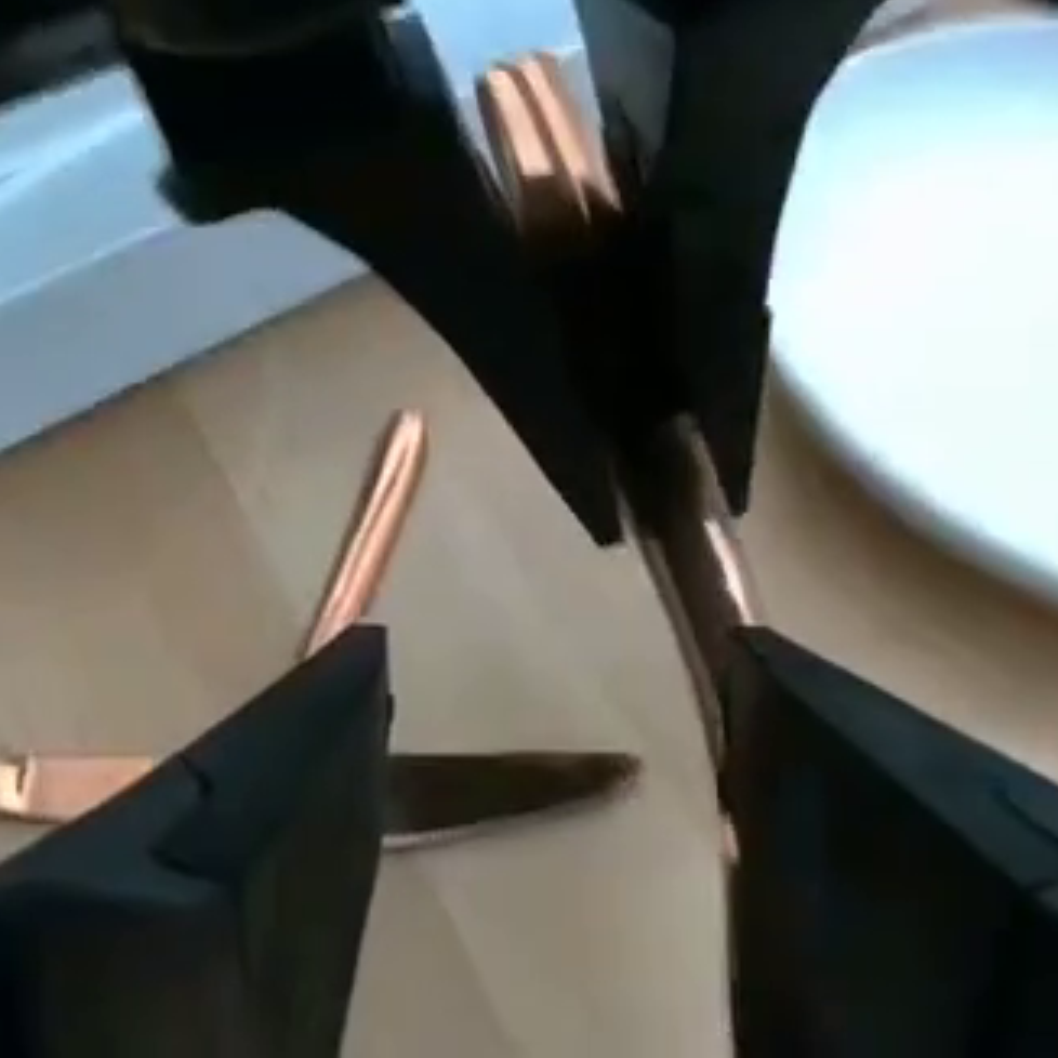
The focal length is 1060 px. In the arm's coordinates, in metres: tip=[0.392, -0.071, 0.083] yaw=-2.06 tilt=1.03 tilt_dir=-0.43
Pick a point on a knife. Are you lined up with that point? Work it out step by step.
Knife: at (462, 796)
Spot straight below the gripper: (580, 917)
Offset right in the picture: about -0.020 m
Offset up in the picture: about 0.021 m
Picture right, in the arm's axes = (cos(yaw), sin(yaw)) = (cos(-2.06), sin(-2.06)) = (-0.470, -0.883)
Picture up, in the arm's axes = (-sin(yaw), cos(yaw)) = (0.883, -0.470)
Move = offset right * picture right + offset up * picture up = -0.020 * (-0.470, -0.883) + 0.021 * (0.883, -0.470) = (0.028, 0.008) m
New position = tip + move = (0.392, -0.071) + (0.028, 0.008) = (0.420, -0.063) m
Distance to move = sqrt(0.028^2 + 0.008^2) = 0.029 m
Lined up (within 0.02 m)? 0.029 >= 0.02, so no
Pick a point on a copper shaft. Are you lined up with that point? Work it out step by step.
Copper shaft: at (404, 446)
Spot straight below the gripper: (580, 917)
Offset right in the picture: about -0.034 m
Offset up in the picture: about 0.103 m
Picture right, in the arm's axes = (cos(yaw), sin(yaw)) = (cos(-2.06), sin(-2.06)) = (-0.470, -0.883)
Picture up, in the arm's axes = (-sin(yaw), cos(yaw)) = (0.883, -0.470)
Move = offset right * picture right + offset up * picture up = -0.034 * (-0.470, -0.883) + 0.103 * (0.883, -0.470) = (0.107, -0.018) m
New position = tip + move = (0.392, -0.071) + (0.107, -0.018) = (0.499, -0.089) m
Distance to move = sqrt(0.107^2 + (-0.018)^2) = 0.109 m
Lined up (within 0.02 m)? 0.109 >= 0.02, so no
